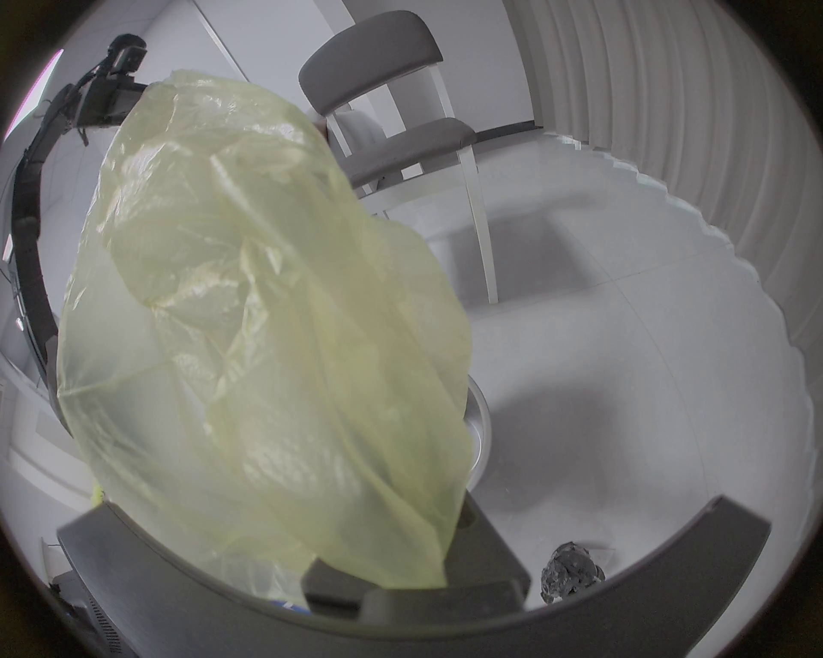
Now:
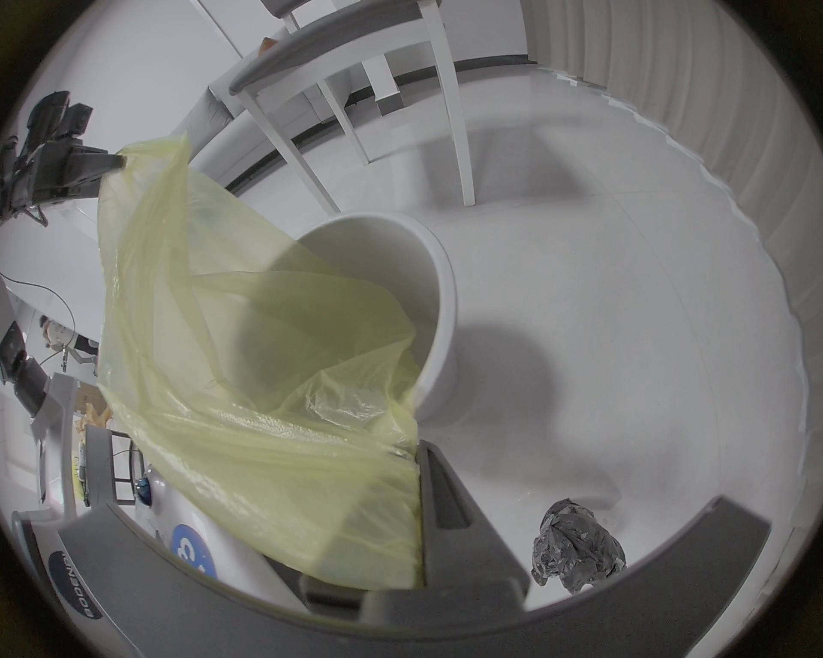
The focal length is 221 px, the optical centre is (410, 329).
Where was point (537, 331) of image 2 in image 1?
[548, 415]
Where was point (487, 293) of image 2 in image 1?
[509, 384]
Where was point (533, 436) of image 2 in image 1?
[544, 496]
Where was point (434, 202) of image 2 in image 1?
[465, 299]
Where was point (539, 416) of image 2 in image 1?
[549, 480]
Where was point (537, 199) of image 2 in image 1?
[549, 295]
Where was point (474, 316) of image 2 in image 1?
[499, 403]
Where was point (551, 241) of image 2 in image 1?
[561, 336]
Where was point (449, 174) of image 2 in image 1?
[475, 269]
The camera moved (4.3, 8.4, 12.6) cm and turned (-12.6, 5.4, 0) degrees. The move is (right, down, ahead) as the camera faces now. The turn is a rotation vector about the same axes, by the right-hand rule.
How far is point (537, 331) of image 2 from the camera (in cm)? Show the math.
Match in image 1: (548, 415)
Lens distortion: too large to triangulate
Depth by eye ≈ 33.2 cm
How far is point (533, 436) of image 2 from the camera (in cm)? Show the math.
Match in image 1: (544, 496)
Lens distortion: too large to triangulate
Depth by eye ≈ 28.0 cm
